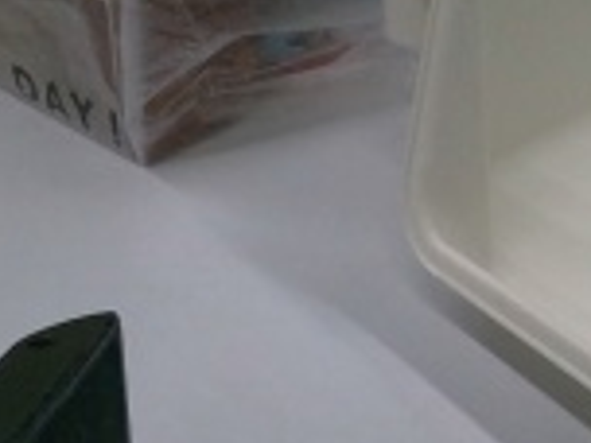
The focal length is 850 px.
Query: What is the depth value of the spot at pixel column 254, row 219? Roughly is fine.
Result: 246 mm
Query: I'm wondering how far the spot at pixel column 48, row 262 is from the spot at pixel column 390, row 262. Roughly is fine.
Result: 94 mm
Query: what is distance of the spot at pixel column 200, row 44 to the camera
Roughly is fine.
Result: 262 mm
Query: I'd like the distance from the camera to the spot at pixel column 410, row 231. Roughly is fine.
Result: 194 mm
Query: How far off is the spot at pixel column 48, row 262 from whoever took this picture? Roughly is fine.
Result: 238 mm
